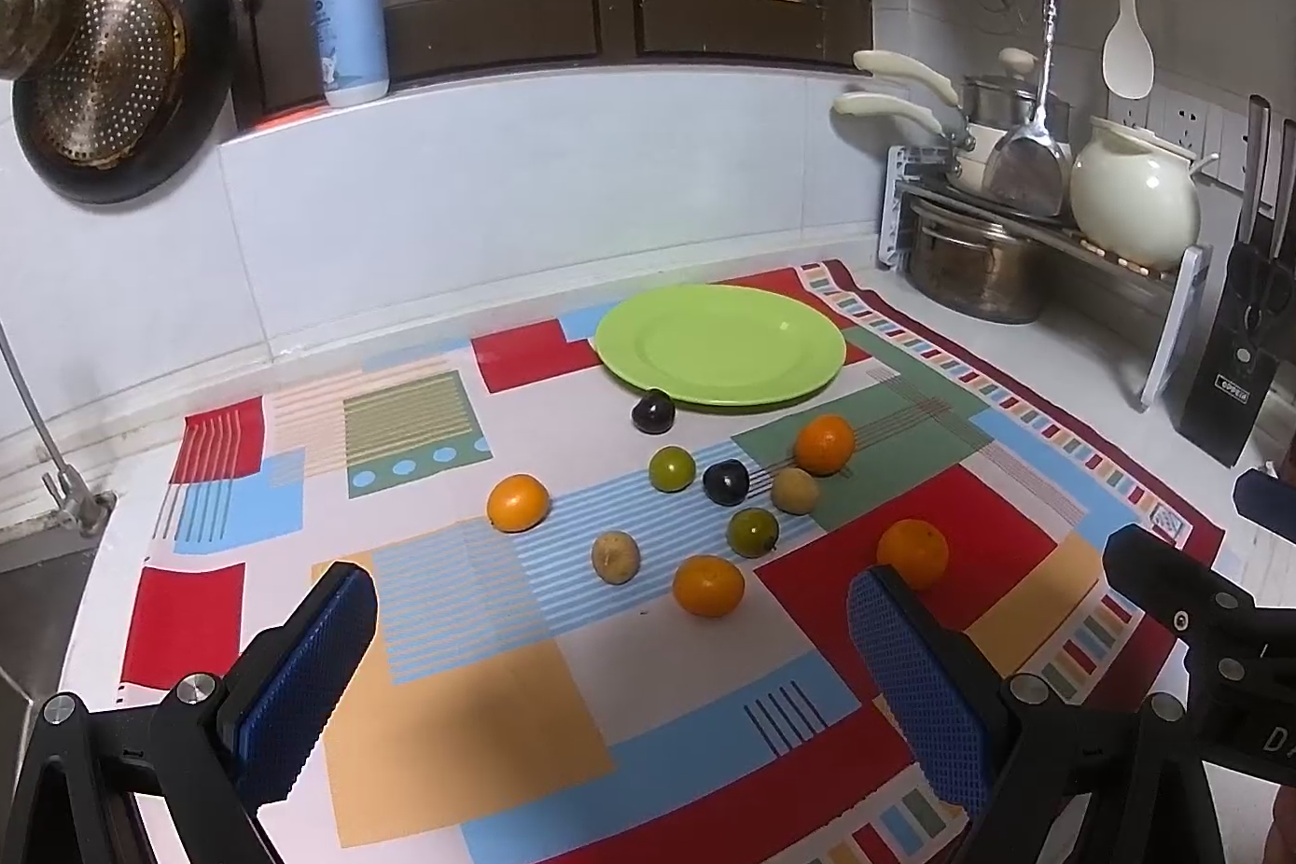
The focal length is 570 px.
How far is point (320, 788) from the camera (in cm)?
18.8
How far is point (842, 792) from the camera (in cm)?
18.3
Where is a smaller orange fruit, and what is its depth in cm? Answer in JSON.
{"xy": [823, 447], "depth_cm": 33.8}
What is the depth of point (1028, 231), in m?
0.450
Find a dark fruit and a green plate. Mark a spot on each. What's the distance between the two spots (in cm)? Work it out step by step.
Dark fruit: pixel (724, 480), depth ≈ 33.1 cm
Green plate: pixel (719, 346), depth ≈ 49.9 cm
Gap in the image plane ≈ 10.0 cm
Depth gap = 49.9 - 33.1 = 16.8 cm
Straight-line distance = sqrt(gap in the image plane^2 + depth gap^2) = sqrt(10.0^2 + 16.8^2) = 19.6 cm
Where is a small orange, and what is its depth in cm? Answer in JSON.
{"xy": [911, 548], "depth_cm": 25.7}
